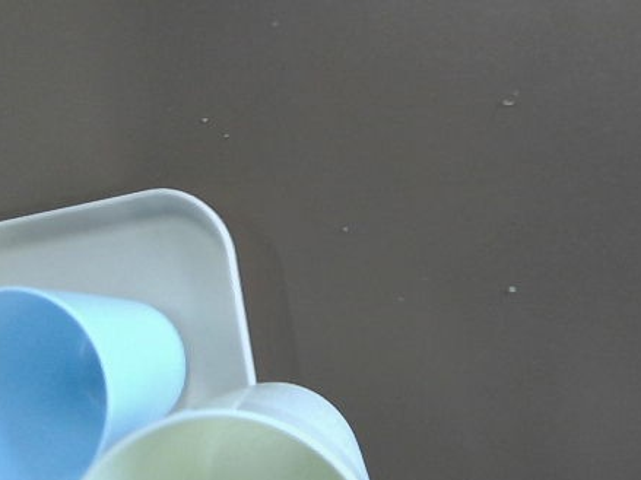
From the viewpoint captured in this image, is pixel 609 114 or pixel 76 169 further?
pixel 76 169

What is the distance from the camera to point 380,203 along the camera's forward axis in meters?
0.287

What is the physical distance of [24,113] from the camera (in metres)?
0.329

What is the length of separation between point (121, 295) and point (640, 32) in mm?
249

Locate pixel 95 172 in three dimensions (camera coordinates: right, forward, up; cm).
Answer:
(-10.6, 31.9, 3.2)

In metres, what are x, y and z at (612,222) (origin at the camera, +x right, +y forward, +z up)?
(0.115, 0.266, 0.007)

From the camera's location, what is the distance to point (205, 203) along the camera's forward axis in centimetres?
30.5

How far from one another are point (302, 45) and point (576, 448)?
7.94 inches

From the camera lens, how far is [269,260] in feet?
0.977

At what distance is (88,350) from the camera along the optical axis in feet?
1.017

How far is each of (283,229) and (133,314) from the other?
7.2cm

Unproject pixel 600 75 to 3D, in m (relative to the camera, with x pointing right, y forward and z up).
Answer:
(0.113, 0.268, 0.066)

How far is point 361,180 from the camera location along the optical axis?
0.950 feet

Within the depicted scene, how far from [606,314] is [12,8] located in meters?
0.310

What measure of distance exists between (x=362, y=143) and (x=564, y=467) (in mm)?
153

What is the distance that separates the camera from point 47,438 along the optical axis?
0.910 feet

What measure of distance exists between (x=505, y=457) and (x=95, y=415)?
17.7 cm

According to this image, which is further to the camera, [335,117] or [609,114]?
[335,117]

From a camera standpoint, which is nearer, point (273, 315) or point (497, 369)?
point (497, 369)

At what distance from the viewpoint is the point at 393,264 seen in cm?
28.5

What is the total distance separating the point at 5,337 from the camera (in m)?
0.261
